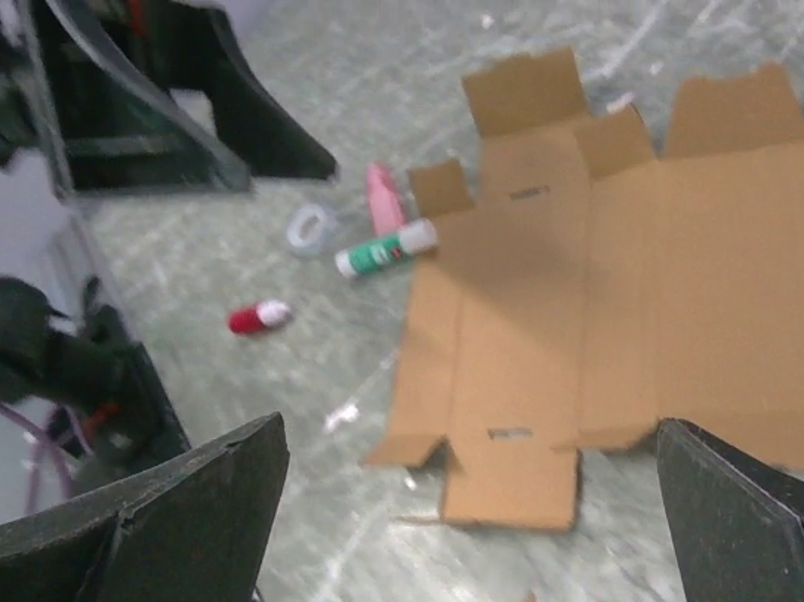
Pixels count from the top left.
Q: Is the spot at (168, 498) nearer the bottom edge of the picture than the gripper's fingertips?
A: yes
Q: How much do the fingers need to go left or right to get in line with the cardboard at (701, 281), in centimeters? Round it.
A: right by 12 cm
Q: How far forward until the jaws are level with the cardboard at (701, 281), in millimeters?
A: 192 mm
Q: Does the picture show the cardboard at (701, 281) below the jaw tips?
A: no
